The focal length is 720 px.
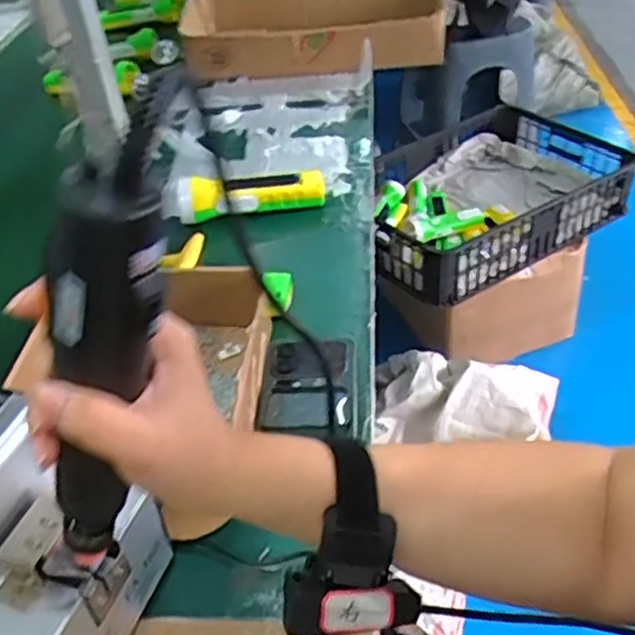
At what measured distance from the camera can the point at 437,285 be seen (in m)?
1.33

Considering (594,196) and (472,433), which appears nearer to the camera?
(472,433)

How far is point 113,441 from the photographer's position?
0.29 meters

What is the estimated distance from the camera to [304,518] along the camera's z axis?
0.35 m

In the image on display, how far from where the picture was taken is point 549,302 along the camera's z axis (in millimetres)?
1597

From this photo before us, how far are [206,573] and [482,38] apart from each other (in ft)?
5.41

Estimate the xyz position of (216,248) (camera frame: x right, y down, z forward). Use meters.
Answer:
(-0.115, -0.078, 0.808)

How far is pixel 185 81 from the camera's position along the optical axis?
44.04 inches

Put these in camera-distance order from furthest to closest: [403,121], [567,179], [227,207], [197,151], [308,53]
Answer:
[403,121], [567,179], [308,53], [197,151], [227,207]

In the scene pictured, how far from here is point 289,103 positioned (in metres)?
1.04

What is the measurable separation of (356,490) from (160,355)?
11.9cm

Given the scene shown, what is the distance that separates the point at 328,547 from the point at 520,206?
4.557 ft

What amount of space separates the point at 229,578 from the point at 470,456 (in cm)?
21.8

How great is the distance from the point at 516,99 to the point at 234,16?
1145mm

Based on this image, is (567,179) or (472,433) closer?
(472,433)

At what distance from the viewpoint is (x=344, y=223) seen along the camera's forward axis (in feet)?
2.63

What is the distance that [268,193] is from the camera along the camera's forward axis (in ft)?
2.63

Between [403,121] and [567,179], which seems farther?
[403,121]

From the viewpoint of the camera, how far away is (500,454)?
36.9 cm

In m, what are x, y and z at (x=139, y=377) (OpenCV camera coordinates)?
(-0.075, 0.025, 0.303)

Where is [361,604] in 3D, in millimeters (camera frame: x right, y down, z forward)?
(23, 148, 373)

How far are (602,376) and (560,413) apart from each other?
0.509 feet

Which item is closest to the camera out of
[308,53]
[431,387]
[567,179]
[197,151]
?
[197,151]
